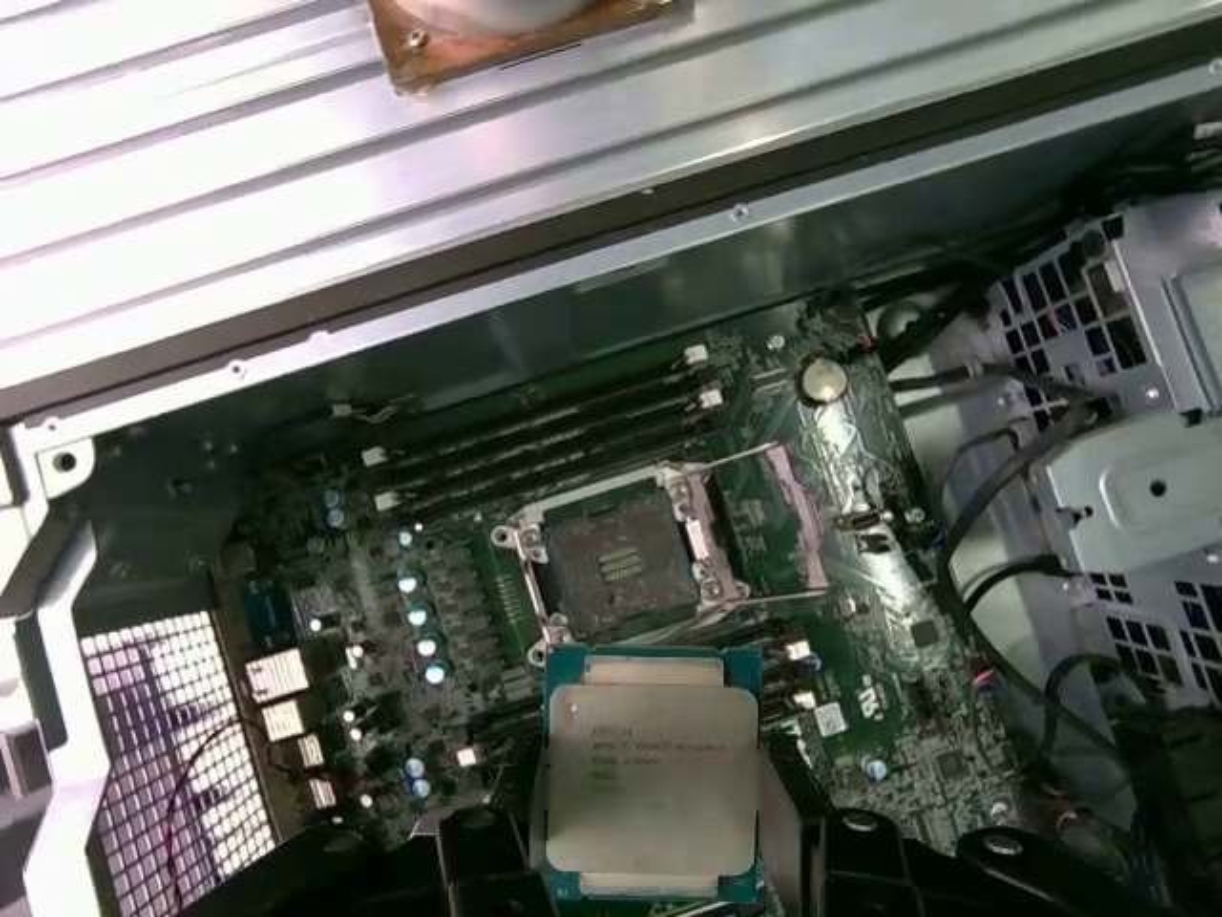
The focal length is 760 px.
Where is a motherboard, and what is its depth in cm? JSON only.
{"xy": [711, 486], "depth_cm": 34.4}
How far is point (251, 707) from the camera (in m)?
0.307
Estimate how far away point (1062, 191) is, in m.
0.304
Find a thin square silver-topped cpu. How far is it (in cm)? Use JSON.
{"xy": [652, 763], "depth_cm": 15.3}
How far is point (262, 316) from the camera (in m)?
0.195
